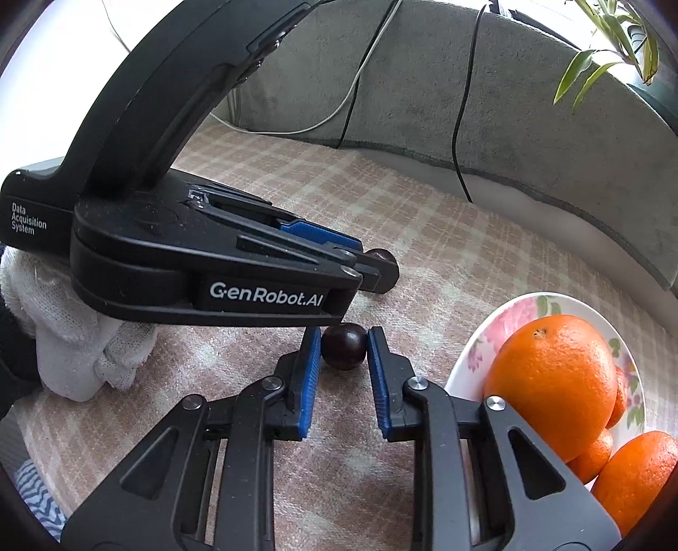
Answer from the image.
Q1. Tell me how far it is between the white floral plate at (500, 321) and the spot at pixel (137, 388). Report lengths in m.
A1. ~0.201m

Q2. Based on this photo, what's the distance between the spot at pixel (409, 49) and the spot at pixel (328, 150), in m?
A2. ~0.148m

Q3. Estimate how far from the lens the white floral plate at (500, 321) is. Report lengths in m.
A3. ~0.111m

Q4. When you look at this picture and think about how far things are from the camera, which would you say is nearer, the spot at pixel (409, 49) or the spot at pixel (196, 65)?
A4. The spot at pixel (196, 65)

